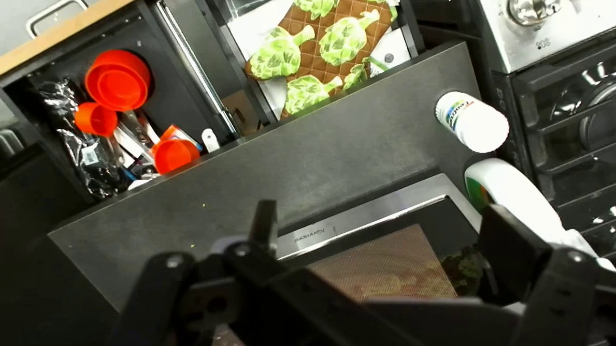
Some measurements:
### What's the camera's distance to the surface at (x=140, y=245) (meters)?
0.63

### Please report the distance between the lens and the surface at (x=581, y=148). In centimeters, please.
50

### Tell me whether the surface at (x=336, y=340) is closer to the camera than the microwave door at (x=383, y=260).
yes

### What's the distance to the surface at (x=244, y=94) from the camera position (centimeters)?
67

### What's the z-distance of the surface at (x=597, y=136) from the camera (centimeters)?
50

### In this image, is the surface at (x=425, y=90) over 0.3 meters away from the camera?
yes

